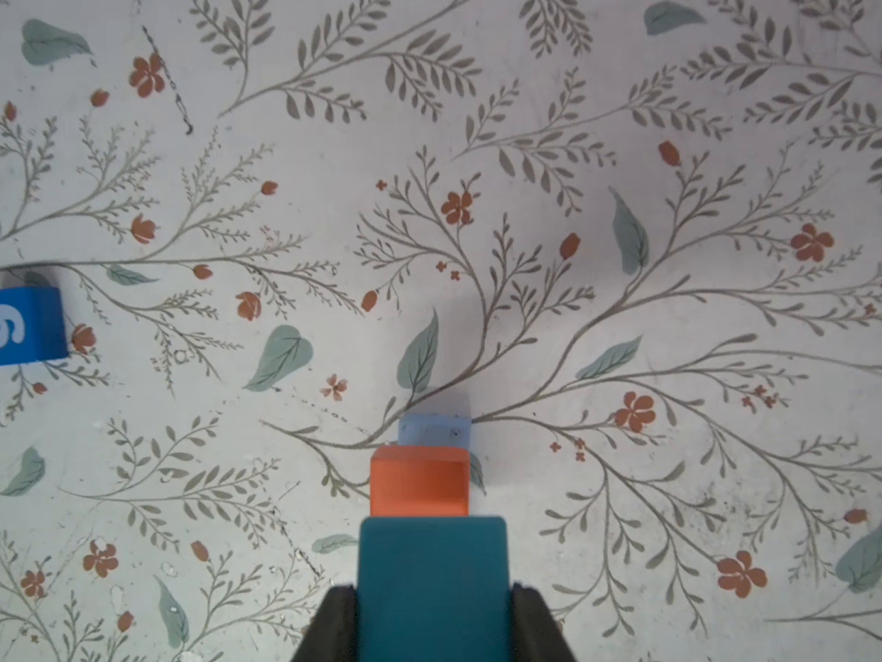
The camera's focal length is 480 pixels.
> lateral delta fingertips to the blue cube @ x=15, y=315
Probably 172 mm to the left.
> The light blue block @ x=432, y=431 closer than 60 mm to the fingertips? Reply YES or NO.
NO
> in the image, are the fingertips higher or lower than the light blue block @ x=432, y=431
In the image, the fingertips appear lower than the light blue block @ x=432, y=431.
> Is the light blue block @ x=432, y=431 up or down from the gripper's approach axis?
The gripper should go down.
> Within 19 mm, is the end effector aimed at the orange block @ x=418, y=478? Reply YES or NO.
YES
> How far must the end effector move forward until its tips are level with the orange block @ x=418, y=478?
That'd be 47 mm.
